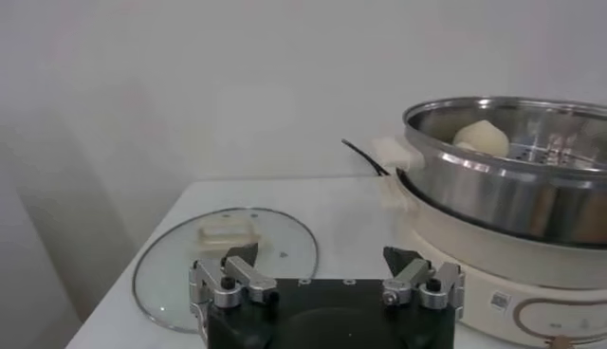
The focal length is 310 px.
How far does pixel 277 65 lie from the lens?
2.053 feet

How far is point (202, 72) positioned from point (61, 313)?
620 millimetres

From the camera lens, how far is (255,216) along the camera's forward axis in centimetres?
58.2

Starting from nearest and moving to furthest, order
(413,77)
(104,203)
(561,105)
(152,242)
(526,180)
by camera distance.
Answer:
(526,180) < (561,105) < (152,242) < (413,77) < (104,203)

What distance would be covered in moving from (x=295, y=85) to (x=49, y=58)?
496mm

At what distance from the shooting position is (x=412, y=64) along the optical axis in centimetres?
62.1

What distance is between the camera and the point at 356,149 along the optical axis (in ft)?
2.227

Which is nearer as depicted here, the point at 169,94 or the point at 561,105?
the point at 561,105

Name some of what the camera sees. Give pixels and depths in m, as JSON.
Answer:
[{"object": "steamer", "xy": [503, 179], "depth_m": 0.279}]

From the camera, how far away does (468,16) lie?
58.1cm

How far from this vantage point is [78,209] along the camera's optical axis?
0.772m

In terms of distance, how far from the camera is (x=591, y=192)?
25.1 cm

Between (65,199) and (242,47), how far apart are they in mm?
579

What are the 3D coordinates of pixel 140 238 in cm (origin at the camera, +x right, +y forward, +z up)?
(-42.9, 81.0, -16.3)

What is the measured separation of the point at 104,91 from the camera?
649 millimetres

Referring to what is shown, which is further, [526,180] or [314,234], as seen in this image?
[314,234]

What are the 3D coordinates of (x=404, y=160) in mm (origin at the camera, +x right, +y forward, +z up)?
(110, 346, 17)

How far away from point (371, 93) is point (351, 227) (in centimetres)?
28.2
